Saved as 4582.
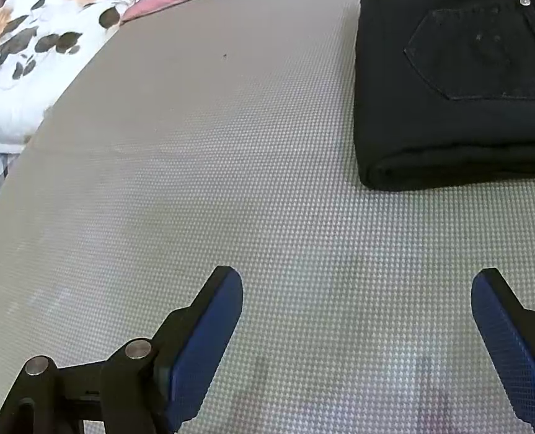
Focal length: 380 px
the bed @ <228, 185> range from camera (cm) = 27.8
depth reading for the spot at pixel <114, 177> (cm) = 32.4
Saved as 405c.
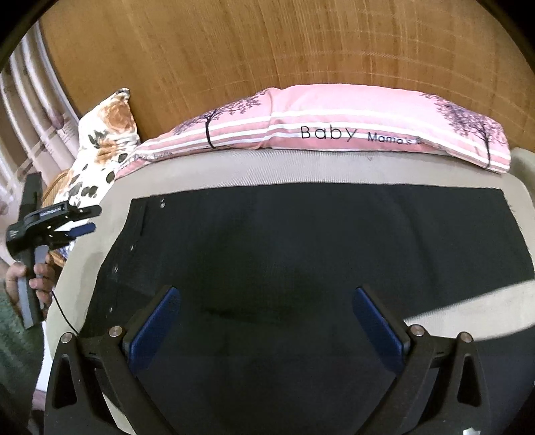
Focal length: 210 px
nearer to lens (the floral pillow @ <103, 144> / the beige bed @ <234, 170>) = beige bed
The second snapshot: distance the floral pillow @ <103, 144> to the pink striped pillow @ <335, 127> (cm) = 79.3
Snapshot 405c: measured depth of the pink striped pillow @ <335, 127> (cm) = 29.8
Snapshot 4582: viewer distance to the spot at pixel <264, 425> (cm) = 18.5
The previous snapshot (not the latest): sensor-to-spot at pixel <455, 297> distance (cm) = 18.8
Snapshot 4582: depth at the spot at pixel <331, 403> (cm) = 18.1
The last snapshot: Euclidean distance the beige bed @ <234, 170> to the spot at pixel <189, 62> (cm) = 37.8
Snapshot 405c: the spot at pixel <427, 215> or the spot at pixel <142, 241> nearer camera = spot at pixel <427, 215>
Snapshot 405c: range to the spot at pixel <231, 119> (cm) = 35.6
